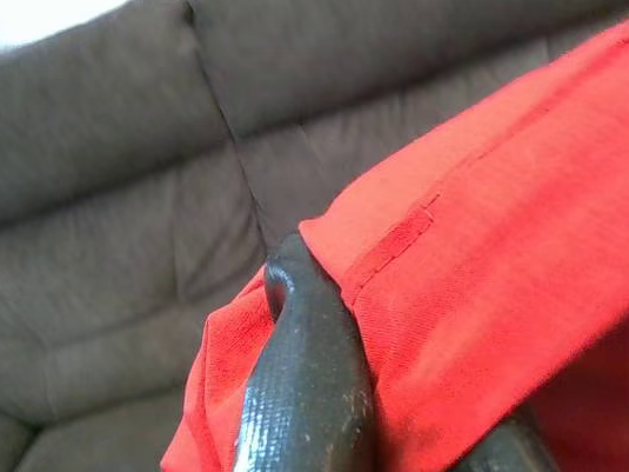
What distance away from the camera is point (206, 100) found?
2.022ft

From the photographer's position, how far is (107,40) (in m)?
0.589

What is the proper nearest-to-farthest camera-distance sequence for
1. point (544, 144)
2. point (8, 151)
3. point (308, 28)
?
1. point (544, 144)
2. point (308, 28)
3. point (8, 151)

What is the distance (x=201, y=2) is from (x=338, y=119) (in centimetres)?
21.8

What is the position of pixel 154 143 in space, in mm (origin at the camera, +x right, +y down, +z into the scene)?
(-211, -123, 635)

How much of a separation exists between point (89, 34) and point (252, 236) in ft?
1.060

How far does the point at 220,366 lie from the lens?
0.101m

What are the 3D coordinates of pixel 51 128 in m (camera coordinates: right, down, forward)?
(-0.336, -0.136, 0.613)

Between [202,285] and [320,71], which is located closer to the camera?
[320,71]

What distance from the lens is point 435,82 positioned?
1.927 feet

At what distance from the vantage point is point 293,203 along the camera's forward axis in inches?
25.48

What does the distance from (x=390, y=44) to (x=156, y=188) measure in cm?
36.4

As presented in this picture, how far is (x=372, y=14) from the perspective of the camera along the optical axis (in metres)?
0.542

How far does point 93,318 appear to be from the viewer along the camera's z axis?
692mm

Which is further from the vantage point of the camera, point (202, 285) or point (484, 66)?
point (202, 285)

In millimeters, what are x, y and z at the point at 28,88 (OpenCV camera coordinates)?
(-358, -184, 602)

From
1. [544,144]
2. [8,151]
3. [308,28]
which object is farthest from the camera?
[8,151]

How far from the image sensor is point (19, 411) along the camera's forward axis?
737 mm

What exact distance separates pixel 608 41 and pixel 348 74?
540mm

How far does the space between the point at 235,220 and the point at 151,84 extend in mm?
205

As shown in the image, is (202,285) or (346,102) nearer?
(346,102)

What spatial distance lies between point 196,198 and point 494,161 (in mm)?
631

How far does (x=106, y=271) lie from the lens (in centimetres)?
67.8
